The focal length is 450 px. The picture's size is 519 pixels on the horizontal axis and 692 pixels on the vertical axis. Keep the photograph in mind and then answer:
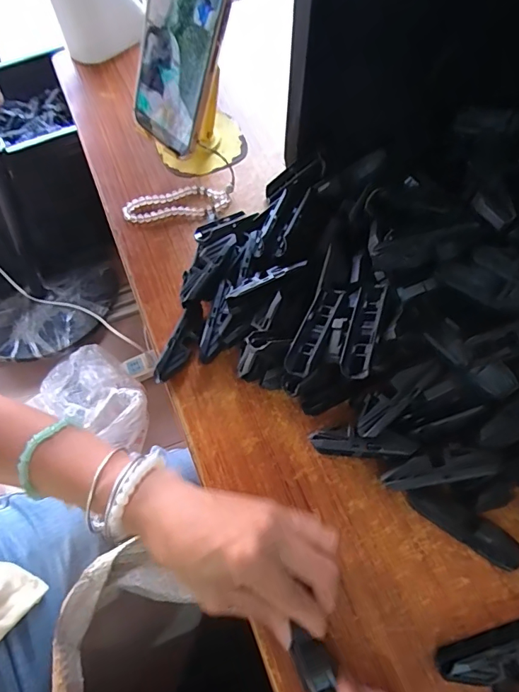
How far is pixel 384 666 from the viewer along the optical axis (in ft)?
0.90

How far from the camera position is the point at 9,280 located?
1.04 m

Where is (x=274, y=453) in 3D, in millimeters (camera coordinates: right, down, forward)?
(10, 80, 335)

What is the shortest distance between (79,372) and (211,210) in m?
0.62

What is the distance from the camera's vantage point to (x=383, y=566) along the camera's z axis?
0.983 ft

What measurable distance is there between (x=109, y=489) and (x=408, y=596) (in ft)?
0.67

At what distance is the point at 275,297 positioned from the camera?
0.35 meters

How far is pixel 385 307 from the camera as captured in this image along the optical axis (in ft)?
1.05

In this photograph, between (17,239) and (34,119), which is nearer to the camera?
(17,239)

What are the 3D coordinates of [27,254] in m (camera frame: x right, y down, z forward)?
(-0.532, -0.208, 1.012)

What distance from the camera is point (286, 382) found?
1.105 ft

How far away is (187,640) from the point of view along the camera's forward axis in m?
0.57

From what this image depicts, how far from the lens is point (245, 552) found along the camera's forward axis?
24.4 centimetres

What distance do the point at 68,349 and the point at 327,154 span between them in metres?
0.74

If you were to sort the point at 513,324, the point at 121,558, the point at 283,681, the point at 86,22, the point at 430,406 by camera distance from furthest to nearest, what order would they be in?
the point at 86,22 → the point at 121,558 → the point at 430,406 → the point at 513,324 → the point at 283,681

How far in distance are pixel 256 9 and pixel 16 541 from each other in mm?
904

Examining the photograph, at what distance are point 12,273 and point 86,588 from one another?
87.2 centimetres

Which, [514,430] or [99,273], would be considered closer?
[514,430]

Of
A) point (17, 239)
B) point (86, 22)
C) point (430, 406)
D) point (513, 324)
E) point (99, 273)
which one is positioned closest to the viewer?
point (513, 324)

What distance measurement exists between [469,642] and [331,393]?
0.569 ft

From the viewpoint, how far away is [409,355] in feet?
1.07

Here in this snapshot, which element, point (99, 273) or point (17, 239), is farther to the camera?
point (99, 273)

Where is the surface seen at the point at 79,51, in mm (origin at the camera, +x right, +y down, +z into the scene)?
(-231, -375, 574)
